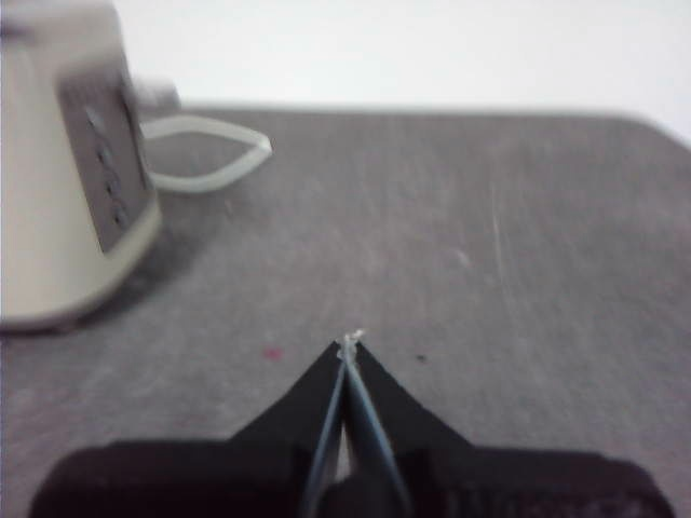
distance from camera to the grey panel at <110, 152>?
Answer: 291 mm
What's the camera depth reading for the surface at <86, 101>?
Answer: 267 mm
Length of the straight line joining the grey panel at <110, 152> and the surface at <599, 423>?
Answer: 313 mm
Which is farther out, the surface at <513, 161> or the surface at <0, 255>?
Answer: the surface at <513, 161>
I'd like the distance from the camera to the surface at <23, 26>.
Answer: 222 mm
